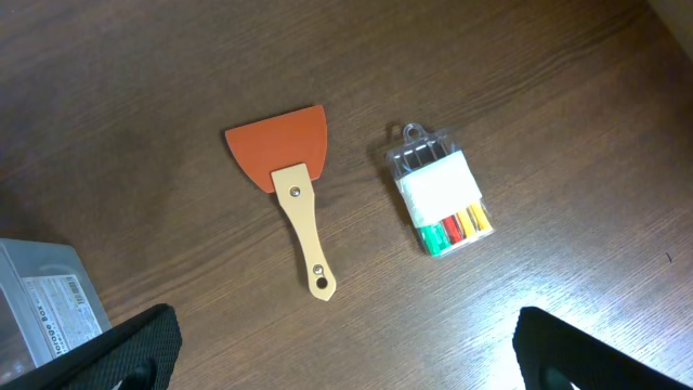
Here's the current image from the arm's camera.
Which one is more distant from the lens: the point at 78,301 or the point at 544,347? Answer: the point at 78,301
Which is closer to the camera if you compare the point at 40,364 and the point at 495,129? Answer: the point at 40,364
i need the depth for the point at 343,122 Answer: 14.3 inches
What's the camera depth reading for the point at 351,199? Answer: 13.8 inches
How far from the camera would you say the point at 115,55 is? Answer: 14.4 inches
